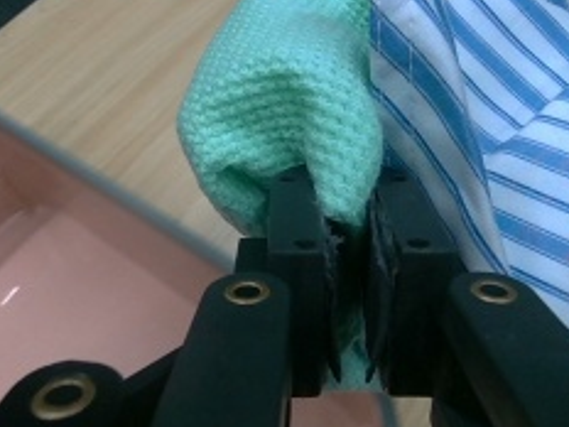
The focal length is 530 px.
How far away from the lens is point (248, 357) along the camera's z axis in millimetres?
63

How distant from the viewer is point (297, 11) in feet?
0.376

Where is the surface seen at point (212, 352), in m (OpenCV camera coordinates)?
(-0.009, 0.017, 0.064)

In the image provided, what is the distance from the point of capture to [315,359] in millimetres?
84

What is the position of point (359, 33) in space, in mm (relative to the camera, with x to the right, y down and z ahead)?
(16, -38, 112)

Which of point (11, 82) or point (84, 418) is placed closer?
point (84, 418)

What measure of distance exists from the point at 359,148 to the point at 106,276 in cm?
23.2

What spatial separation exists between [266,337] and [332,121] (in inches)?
1.80

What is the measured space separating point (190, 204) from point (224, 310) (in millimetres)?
249

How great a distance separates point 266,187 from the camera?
0.114m

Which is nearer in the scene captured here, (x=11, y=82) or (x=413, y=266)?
(x=413, y=266)

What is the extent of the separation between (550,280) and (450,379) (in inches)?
1.37

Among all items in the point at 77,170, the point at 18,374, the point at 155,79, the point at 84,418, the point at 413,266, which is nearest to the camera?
the point at 84,418

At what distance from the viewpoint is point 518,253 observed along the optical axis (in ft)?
0.330

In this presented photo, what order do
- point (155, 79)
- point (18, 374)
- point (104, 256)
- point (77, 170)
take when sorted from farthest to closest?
point (155, 79) → point (104, 256) → point (18, 374) → point (77, 170)

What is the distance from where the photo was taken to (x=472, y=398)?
2.77 inches

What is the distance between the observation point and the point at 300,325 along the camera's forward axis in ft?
0.271

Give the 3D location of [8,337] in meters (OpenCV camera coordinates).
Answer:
(-0.147, 0.066, 0.285)

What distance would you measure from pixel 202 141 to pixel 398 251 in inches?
1.81

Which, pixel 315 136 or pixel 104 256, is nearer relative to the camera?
pixel 315 136

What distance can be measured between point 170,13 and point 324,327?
0.371 metres

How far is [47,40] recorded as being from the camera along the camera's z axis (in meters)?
0.408

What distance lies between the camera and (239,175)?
0.112 m
